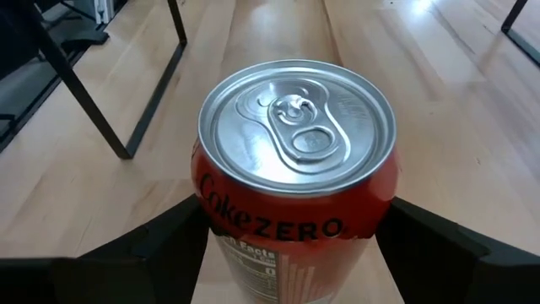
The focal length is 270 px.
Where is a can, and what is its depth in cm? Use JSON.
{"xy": [295, 163], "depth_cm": 7.5}
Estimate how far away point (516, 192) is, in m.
0.195
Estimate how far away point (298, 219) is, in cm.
7.3
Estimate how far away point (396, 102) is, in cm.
26.5
